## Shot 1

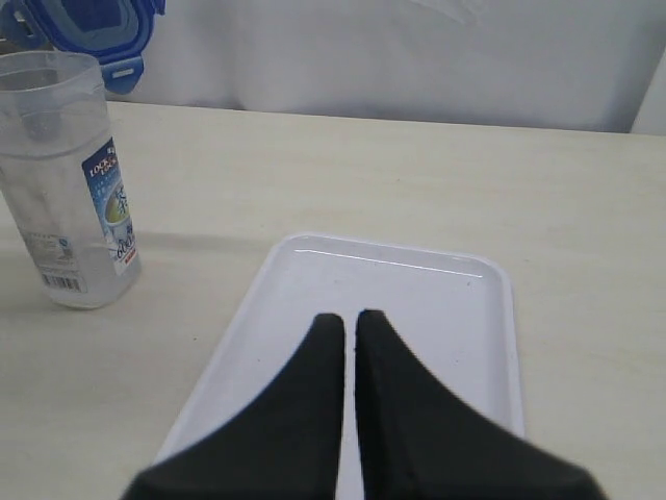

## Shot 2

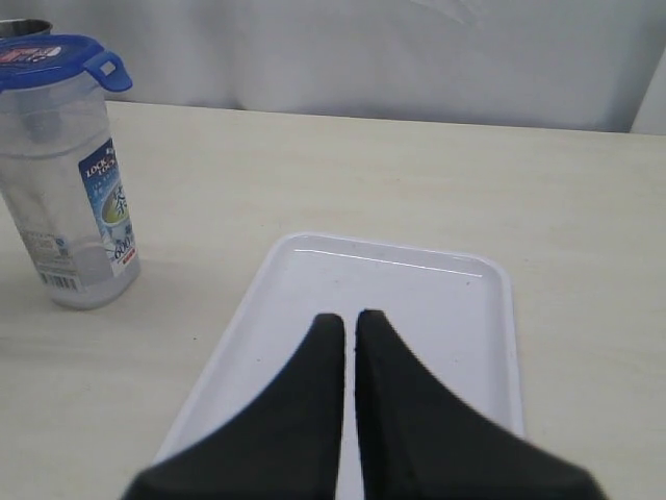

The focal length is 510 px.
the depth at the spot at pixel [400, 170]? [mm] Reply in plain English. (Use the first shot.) Seen from the camera, the spot at pixel [400, 170] lies at a depth of 604 mm.
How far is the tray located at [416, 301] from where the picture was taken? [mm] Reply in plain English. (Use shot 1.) The camera is separated from the tray located at [416, 301] by 416 mm.
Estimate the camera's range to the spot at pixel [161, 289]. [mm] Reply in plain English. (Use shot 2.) The depth of the spot at pixel [161, 289] is 423 mm.
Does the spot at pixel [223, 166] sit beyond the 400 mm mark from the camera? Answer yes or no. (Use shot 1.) Yes.
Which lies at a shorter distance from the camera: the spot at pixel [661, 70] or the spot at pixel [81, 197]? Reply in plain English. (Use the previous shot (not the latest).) Comparing the spot at pixel [661, 70] with the spot at pixel [81, 197], the nearer to the camera is the spot at pixel [81, 197].
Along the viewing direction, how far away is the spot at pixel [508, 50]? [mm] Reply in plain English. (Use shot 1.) The estimated depth of the spot at pixel [508, 50] from the camera is 674 mm.
